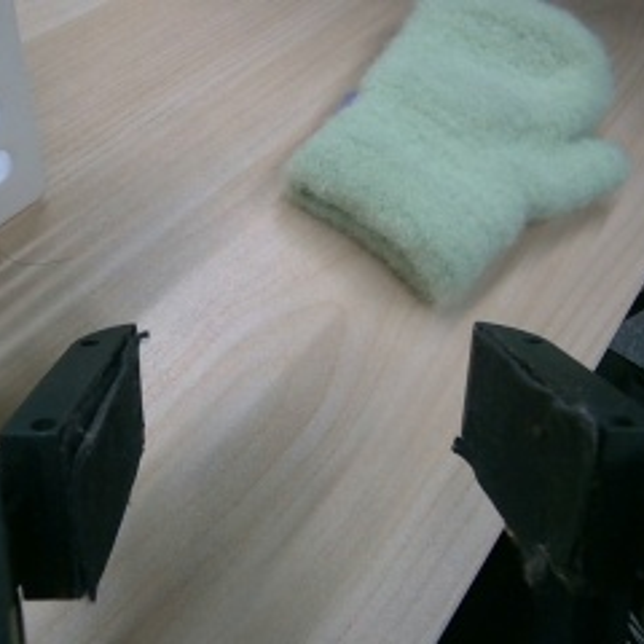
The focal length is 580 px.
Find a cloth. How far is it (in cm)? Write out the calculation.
Location: (460, 154)
Edges: (376, 63), (560, 214)
Size in pixels = sqrt((560 - 376)^2 + (214 - 63)^2) = 238 px
Actual size ≈ 6.9 cm
Depth = focal length * actual size / size in pixels = 580 * 6.9 / 238 = 16.8 cm
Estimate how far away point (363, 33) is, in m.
0.21
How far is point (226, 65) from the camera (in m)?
0.19
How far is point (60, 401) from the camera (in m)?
0.07
